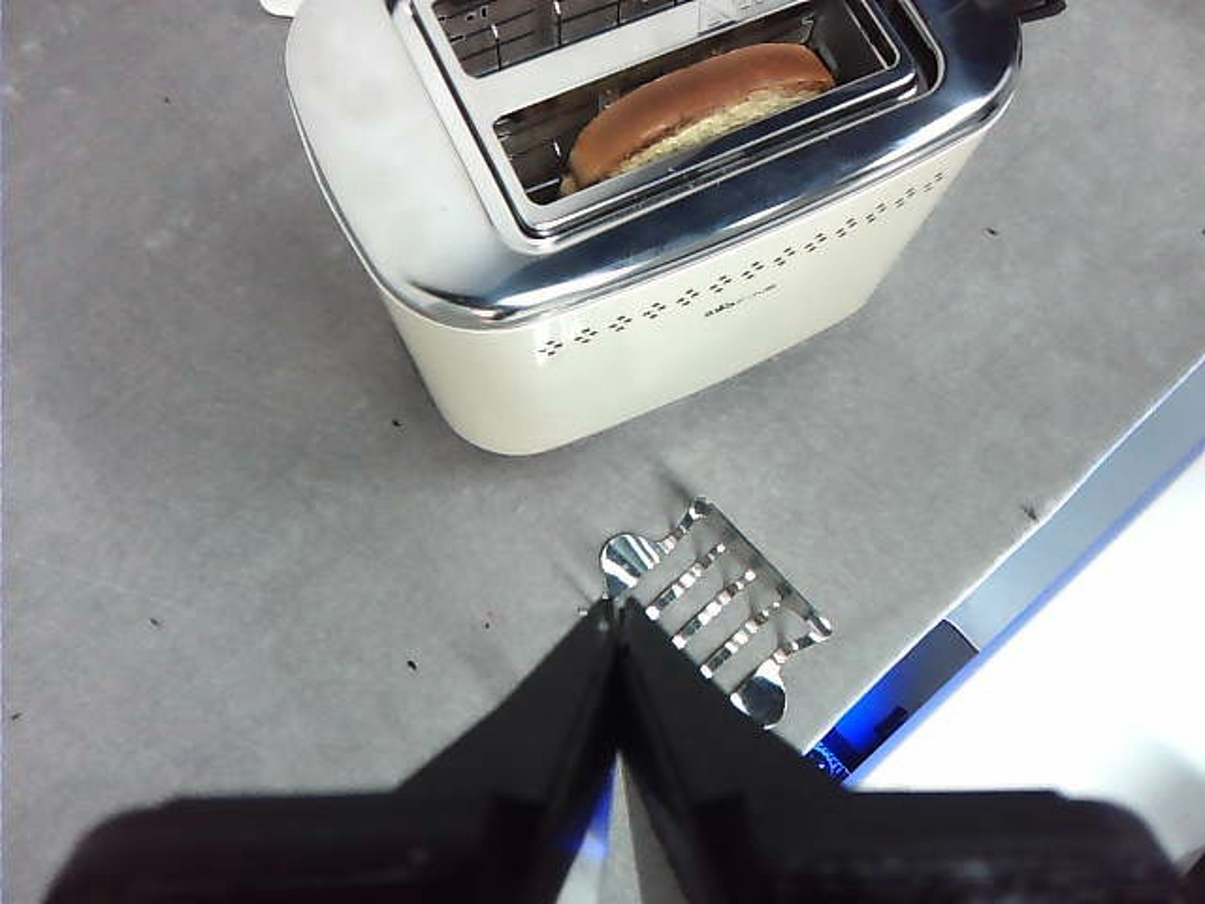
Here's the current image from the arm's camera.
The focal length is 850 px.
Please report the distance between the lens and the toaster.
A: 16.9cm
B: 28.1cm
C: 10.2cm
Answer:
B
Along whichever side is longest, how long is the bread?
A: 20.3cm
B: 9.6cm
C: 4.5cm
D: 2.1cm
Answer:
B
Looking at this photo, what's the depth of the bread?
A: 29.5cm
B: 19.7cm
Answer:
A
